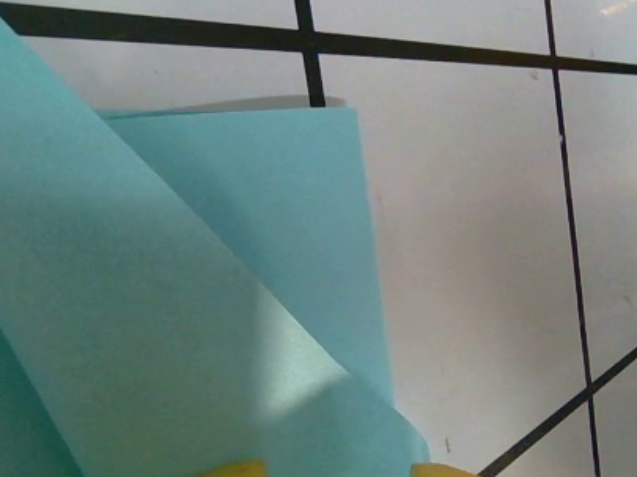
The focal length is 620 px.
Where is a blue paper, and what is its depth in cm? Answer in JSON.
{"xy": [169, 369], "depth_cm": 8.2}
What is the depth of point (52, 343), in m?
0.07
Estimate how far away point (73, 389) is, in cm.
7.5
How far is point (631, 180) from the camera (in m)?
0.22
